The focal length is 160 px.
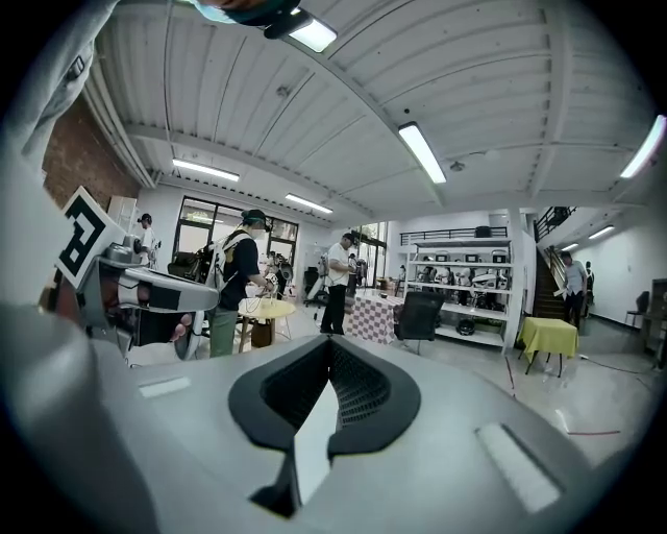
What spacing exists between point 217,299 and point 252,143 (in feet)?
9.30

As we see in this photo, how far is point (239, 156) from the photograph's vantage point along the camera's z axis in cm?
214.3

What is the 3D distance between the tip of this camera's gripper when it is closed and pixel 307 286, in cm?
466.3

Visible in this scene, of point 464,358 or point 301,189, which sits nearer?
point 464,358

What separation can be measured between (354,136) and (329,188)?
62.61 inches

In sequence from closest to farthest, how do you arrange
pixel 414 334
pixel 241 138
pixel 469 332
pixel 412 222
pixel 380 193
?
pixel 414 334
pixel 241 138
pixel 469 332
pixel 380 193
pixel 412 222

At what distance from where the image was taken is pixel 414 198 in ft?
10.64

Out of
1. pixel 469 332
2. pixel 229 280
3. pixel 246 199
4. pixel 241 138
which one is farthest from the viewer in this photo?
pixel 246 199

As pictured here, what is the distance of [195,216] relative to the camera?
3472 millimetres

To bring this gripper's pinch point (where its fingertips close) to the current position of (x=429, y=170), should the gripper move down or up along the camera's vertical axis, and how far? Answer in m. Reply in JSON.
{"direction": "up", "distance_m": 1.253}

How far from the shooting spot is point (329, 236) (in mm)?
5771

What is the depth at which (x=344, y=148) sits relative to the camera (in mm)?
2063

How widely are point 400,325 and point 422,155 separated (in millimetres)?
2017

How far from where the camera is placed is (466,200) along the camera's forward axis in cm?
265.3

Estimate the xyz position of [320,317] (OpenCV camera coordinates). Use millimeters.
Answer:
(-235, 1325, 3539)

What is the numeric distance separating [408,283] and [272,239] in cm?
403.2

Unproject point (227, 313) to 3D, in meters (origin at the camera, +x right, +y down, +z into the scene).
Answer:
(-0.772, 0.396, 1.029)

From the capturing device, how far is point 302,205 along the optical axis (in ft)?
14.84

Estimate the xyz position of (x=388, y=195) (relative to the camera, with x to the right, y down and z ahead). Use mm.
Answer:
(1311, -1483, 3313)

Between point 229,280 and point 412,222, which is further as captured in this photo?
point 412,222

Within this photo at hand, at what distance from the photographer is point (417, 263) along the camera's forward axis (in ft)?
9.67

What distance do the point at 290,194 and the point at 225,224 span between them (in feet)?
7.94

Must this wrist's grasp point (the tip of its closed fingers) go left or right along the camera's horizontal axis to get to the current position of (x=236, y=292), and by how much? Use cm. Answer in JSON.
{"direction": "left", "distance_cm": 72.0}

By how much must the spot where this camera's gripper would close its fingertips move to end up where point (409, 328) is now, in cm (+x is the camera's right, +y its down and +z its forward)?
(92.0, 73.0, 153.3)

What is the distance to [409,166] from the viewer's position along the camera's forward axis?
2.22m

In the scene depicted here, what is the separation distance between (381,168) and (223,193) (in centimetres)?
393.3

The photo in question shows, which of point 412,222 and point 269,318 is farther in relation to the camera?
point 412,222
